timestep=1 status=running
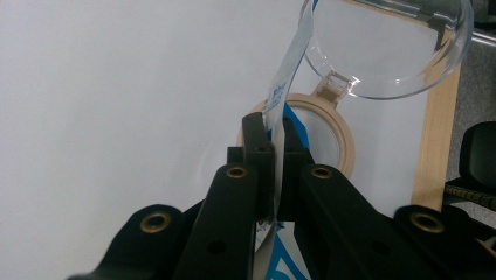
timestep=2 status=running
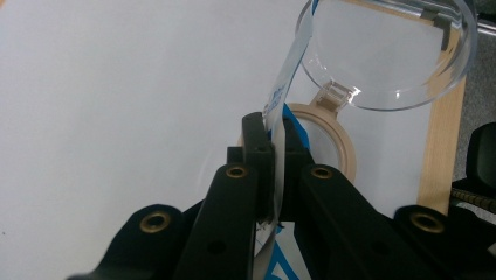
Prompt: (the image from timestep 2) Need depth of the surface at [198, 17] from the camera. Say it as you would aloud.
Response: Twelve inches

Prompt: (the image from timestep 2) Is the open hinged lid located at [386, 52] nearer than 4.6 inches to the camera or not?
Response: No

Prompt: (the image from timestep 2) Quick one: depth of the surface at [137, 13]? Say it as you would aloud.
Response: Twelve inches

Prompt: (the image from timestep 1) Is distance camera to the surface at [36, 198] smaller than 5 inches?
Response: No

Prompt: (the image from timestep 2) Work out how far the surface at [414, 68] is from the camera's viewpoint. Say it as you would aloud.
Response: Eleven inches

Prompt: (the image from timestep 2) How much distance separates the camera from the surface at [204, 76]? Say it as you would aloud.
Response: Eleven inches

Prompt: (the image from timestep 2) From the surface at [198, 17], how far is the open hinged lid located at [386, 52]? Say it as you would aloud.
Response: Nine inches

